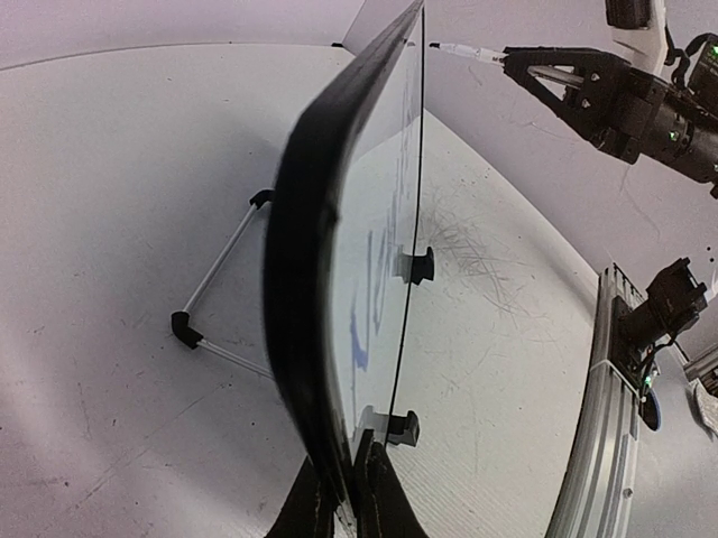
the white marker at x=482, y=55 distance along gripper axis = 21.3 cm
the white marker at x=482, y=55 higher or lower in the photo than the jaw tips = higher
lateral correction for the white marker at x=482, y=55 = right
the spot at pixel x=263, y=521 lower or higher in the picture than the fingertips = lower
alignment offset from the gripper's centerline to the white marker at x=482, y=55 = 9.4 cm to the right; 11.9 cm up
